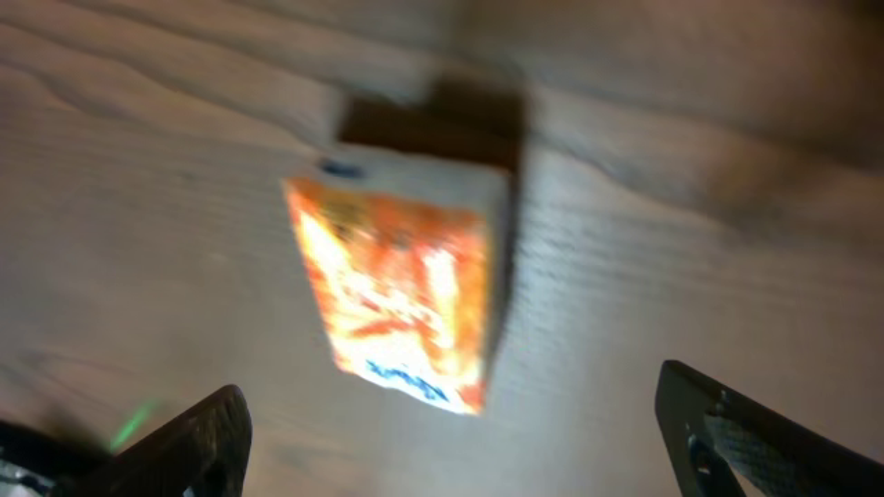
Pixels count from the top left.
Alignment to the snack bag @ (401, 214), two components please: lateral and vertical.
1: left by 8 mm, then up by 37 mm 2: left by 8 mm, then down by 37 mm

1

What distance along the pointing axis separates the jaws from the snack bag?
1: 144 mm 2: 73 mm 3: 37 mm 4: 19 mm

4

